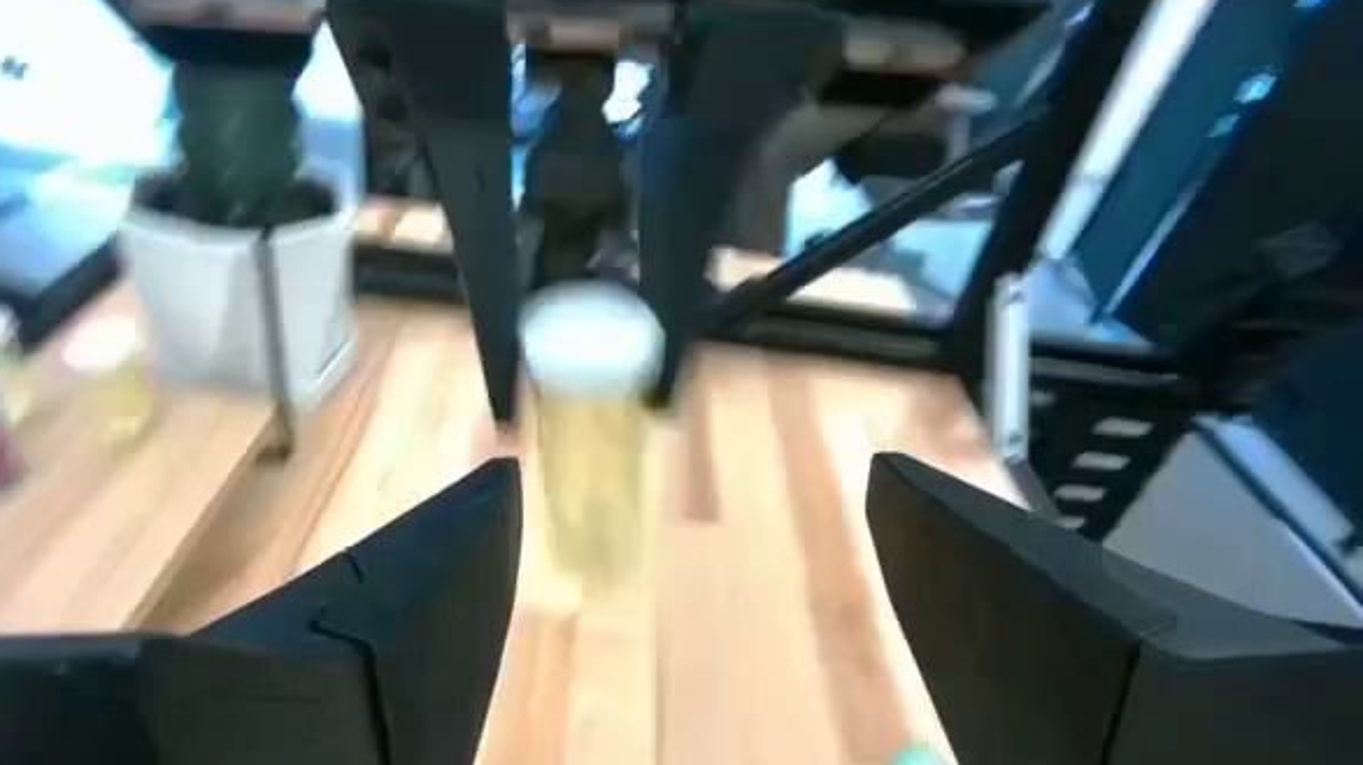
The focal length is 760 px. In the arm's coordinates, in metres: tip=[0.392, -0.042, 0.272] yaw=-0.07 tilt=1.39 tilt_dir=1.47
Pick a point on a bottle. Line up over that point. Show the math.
Bottle: at (596, 463)
Spot straight below the gripper: below the image
Offset right in the image ≈ -0.014 m
Offset up in the image ≈ 0.023 m
Image right, in the arm's axes = (cos(yaw), sin(yaw)) = (cos(-0.07), sin(-0.07)) = (0.998, -0.070)
Image up, in the arm's axes = (-sin(yaw), cos(yaw)) = (0.070, 0.998)
Move = offset right × image right + offset up × image up = -0.014 × (0.998, -0.070) + 0.023 × (0.070, 0.998) = (-0.012, 0.024) m
Target = tip + move = (0.392, -0.042) + (-0.012, 0.024) = (0.380, -0.018) m
Distance to move = √((-0.012)² + 0.024²) = 0.027 m
Lined up to begin with (within 0.02 m)? 0.027 ≥ 0.02, so no
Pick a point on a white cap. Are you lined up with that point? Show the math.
White cap: at (589, 340)
Spot straight below the gripper: below the image
Offset right in the image ≈ -0.018 m
Offset up in the image ≈ 0.030 m
Image right, in the arm's axes = (cos(yaw), sin(yaw)) = (cos(-0.07), sin(-0.07)) = (0.998, -0.070)
Image up, in the arm's axes = (-sin(yaw), cos(yaw)) = (0.070, 0.998)
Move = offset right × image right + offset up × image up = -0.018 × (0.998, -0.070) + 0.030 × (0.070, 0.998) = (-0.016, 0.031) m
Target = tip + move = (0.392, -0.042) + (-0.016, 0.031) = (0.376, -0.011) m
Distance to move = √((-0.016)² + 0.031²) = 0.035 m
Lined up (within 0.02 m)? 0.035 ≥ 0.02, so no
